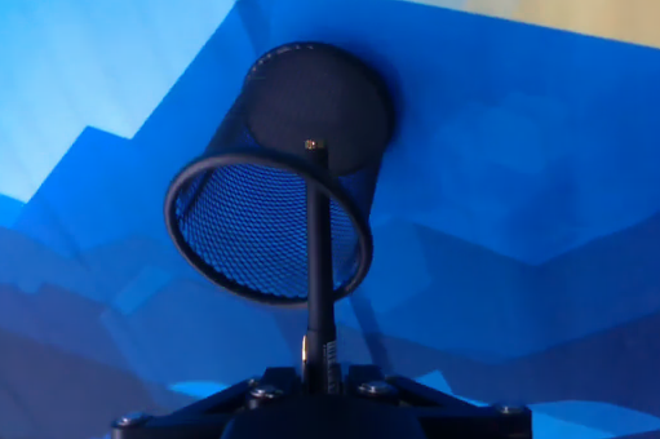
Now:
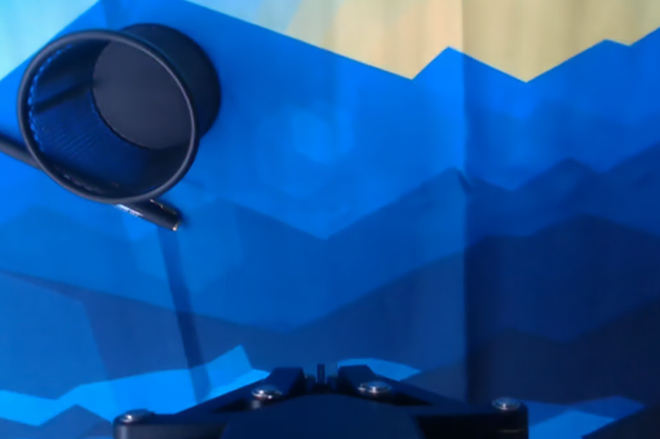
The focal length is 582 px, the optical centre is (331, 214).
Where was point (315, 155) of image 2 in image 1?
[521, 164]
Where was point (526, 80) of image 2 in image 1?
out of view
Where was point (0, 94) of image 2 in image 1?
[173, 117]
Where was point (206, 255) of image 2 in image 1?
[391, 276]
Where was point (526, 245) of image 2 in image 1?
out of view
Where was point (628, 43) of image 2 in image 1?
out of view
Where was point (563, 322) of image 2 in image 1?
out of view
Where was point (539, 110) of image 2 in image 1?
out of view
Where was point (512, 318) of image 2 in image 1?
out of view
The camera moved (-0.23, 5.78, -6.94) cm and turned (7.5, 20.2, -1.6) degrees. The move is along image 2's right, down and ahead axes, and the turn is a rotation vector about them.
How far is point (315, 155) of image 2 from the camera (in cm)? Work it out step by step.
In image 1: (521, 164)
Lens distortion: small
Corrected for the turn = (521, 164) rotated by (-7.5, -20.2, 1.6) degrees = (309, 244)
Shift in y = 244 − 155 = 89 px
Pixels from centre = 244 − 214 = 30 px
Depth = (focal length × move down − pixels from centre × move ahead) ÷ shift = (582 × 5.78 − 30 × (-6.94)) ÷ 89 = (3363.96 − (-208.2)) ÷ 89 = 3572.16 ÷ 89 = 40.1 cm
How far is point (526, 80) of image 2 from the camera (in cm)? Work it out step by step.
In image 1: out of view, so can't triangulate
Estimated depth ≈ 38.7 cm
